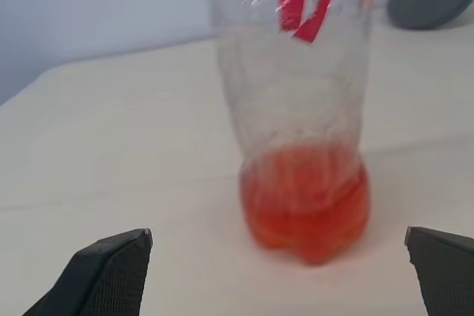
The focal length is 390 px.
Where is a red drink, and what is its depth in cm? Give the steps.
Location: (293, 208)
Edge pixels: (244, 213), (369, 195)
Apparent size = √((369 − 244)² + (213 − 195)²) = 126 px
Physical size ≈ 6.1 cm
Depth = focal length × physical size / apparent size = 390 × 6.1 / 126 = 18.9 cm
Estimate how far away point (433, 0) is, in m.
0.395
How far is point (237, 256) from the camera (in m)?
0.200
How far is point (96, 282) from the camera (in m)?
0.068
